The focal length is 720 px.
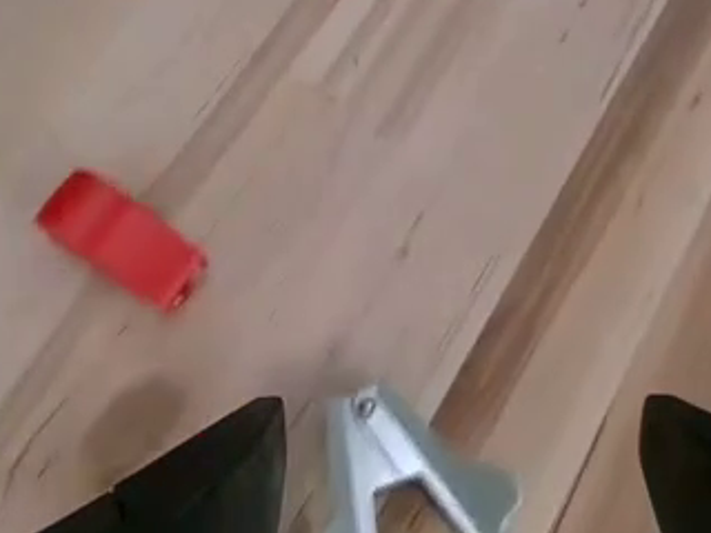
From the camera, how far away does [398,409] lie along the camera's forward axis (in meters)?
0.185

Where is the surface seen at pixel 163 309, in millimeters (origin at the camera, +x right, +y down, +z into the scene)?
(-47, 11, 180)

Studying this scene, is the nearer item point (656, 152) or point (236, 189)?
point (236, 189)

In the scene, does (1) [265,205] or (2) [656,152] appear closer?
(1) [265,205]

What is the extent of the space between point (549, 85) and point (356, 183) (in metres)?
0.072

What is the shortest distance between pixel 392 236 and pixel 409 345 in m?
0.032

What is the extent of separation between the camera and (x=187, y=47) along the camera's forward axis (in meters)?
0.211

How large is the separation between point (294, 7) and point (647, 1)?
0.120 m

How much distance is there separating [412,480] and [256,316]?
2.35 inches

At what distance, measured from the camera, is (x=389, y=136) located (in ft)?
0.702

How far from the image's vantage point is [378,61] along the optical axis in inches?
8.64

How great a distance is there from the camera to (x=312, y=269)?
20.1 centimetres

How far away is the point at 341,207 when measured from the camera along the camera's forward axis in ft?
0.677

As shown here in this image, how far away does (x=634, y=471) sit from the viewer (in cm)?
20.1

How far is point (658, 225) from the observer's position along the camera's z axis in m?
0.221

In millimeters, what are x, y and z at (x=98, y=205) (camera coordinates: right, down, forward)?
(-59, -14, 171)

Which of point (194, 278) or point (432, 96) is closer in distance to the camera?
point (194, 278)
